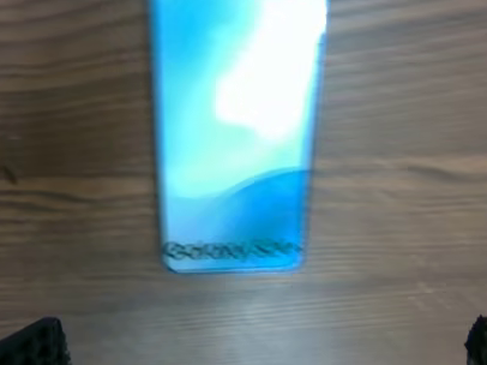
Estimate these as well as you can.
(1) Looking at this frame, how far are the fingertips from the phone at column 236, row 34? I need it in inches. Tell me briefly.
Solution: The phone at column 236, row 34 sits 5.3 inches from the gripper's fingertips.
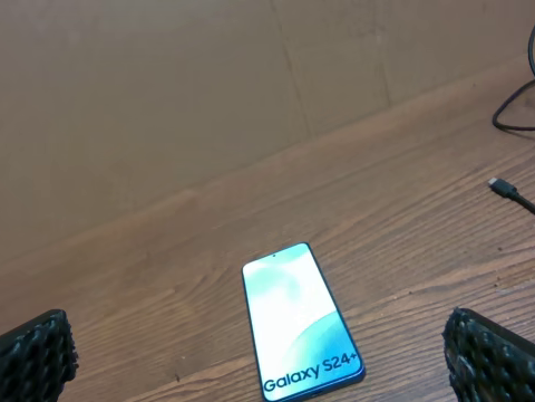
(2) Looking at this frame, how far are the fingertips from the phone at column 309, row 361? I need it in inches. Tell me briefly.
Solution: The phone at column 309, row 361 sits 7.6 inches from the gripper's fingertips.
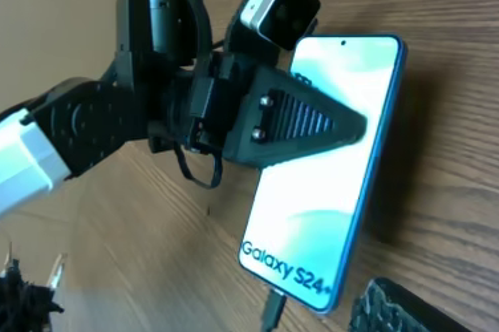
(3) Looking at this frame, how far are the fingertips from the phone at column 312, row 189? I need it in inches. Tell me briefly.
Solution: The phone at column 312, row 189 sits 6.6 inches from the gripper's fingertips.
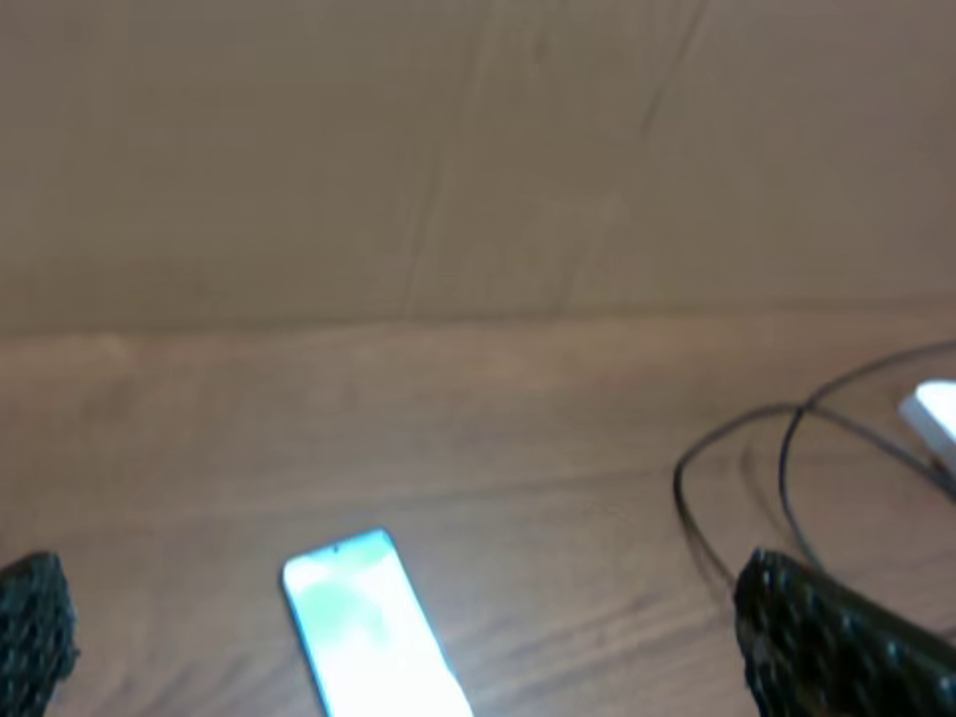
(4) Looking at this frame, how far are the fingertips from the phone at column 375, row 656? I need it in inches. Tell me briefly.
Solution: The phone at column 375, row 656 sits 12.4 inches from the gripper's fingertips.
